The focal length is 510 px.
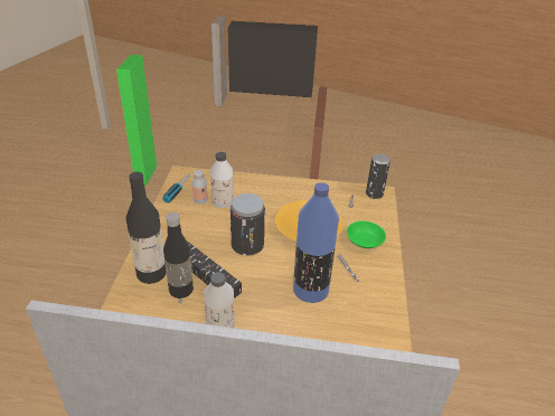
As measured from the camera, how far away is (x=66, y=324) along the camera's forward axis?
2.930 ft

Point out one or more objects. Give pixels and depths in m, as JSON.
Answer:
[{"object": "bowl", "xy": [366, 234], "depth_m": 1.418}, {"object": "bottle", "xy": [177, 258], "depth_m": 1.136}]

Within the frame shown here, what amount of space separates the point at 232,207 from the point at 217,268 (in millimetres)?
156

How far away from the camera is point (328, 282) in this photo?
120.8 centimetres

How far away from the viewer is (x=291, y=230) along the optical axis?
141.7 centimetres

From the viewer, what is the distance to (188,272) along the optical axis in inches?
46.56

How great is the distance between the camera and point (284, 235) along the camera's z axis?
1.373m

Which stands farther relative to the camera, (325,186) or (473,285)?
(473,285)

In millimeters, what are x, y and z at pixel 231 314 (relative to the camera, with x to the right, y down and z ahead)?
(-102, 233, 1116)

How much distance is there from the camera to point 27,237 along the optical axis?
2.454 meters

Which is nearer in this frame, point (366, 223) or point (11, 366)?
point (366, 223)

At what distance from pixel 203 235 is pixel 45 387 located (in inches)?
38.54

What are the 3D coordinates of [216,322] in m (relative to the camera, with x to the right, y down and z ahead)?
(-0.133, 0.249, 1.110)

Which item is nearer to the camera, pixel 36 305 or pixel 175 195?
pixel 36 305

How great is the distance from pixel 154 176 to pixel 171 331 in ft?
6.989

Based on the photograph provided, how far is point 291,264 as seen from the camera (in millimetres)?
1322

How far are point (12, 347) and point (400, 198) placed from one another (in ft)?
6.534

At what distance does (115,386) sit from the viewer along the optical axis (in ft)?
3.278
